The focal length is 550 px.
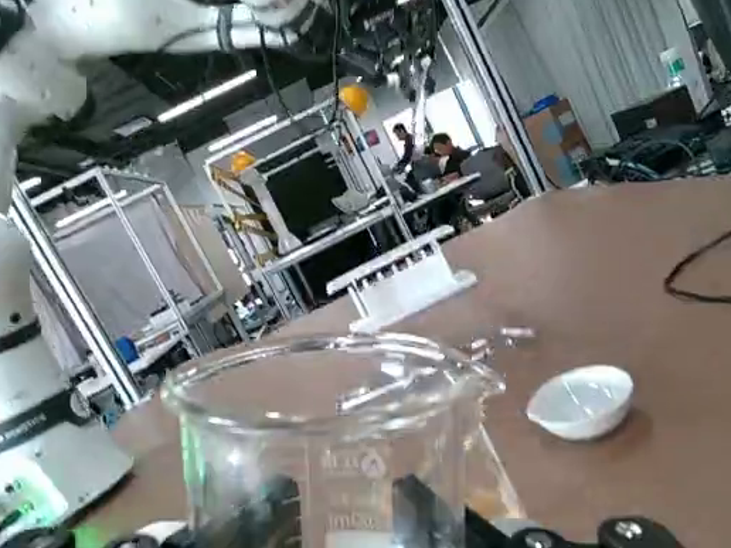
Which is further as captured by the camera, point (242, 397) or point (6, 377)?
point (6, 377)

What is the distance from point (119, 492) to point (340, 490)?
749 mm

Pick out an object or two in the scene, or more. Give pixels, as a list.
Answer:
- clear glass beaker (337,465)

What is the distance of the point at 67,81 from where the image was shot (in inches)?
28.28

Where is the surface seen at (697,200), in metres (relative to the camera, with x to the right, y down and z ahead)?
(0.441, -0.098, 0.711)

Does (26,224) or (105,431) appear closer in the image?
(105,431)

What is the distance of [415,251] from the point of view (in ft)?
2.937

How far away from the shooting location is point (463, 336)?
2.136ft

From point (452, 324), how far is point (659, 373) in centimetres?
35.3

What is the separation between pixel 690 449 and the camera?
0.292 metres

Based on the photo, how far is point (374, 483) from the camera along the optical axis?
99 millimetres

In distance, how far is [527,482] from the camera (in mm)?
334

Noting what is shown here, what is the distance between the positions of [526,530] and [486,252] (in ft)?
3.149

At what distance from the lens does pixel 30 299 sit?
0.741 meters

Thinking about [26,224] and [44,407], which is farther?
[26,224]

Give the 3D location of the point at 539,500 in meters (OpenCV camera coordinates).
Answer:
(0.101, 0.132, 0.313)

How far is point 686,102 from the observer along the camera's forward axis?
111.0 centimetres

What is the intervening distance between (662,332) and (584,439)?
14.1 centimetres
